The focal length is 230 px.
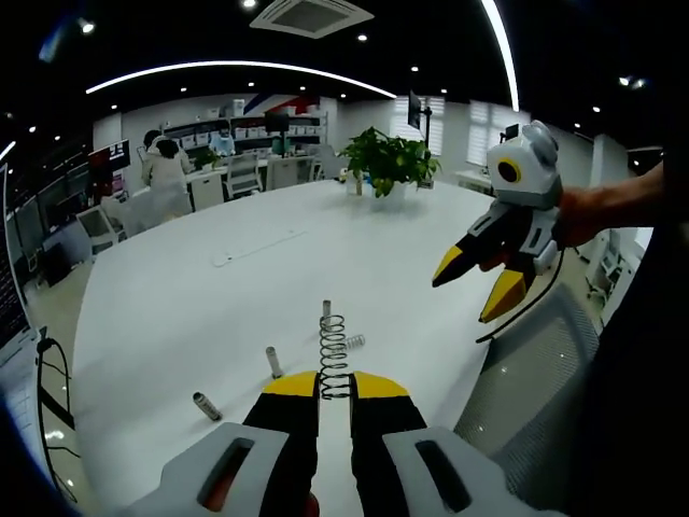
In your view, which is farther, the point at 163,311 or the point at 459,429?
the point at 163,311

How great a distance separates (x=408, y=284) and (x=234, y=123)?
5.86 meters

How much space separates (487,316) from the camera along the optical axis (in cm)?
14.8

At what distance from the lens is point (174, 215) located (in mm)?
1025

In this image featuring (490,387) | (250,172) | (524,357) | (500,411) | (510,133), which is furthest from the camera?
(250,172)

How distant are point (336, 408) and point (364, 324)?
154 millimetres

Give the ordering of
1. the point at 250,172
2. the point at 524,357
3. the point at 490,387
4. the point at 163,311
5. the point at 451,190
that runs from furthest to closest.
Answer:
the point at 250,172, the point at 451,190, the point at 163,311, the point at 490,387, the point at 524,357

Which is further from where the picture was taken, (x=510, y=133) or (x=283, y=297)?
(x=510, y=133)

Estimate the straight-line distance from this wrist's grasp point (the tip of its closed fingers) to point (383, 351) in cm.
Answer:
22.1

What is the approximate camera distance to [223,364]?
0.28m

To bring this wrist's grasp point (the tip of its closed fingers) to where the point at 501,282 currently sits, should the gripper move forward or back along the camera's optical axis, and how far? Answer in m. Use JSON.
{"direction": "forward", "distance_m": 0.036}

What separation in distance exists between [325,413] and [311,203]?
0.87 meters

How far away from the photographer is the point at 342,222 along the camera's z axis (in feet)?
2.51

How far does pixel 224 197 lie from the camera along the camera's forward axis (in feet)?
8.88

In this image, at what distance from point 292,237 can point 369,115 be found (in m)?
6.93

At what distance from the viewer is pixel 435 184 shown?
63.66 inches

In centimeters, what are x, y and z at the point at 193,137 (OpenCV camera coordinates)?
(-338.0, -303.6, 381.2)

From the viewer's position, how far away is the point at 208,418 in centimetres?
20.5

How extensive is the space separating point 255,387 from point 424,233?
656 mm

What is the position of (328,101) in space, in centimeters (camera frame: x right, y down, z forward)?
(-33.9, -532.5, 585.2)

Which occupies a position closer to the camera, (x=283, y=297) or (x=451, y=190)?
(x=283, y=297)

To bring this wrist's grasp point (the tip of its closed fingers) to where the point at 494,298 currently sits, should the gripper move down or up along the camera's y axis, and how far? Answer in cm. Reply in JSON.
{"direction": "up", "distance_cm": 3.5}

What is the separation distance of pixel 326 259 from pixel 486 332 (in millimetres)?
386

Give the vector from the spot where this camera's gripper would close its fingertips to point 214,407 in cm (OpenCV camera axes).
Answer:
(-15.1, 10.6, 8.8)

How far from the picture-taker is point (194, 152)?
3999mm

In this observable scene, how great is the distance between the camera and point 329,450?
0.627 ft

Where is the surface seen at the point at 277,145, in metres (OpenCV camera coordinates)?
(-1.171, -2.306, 3.728)
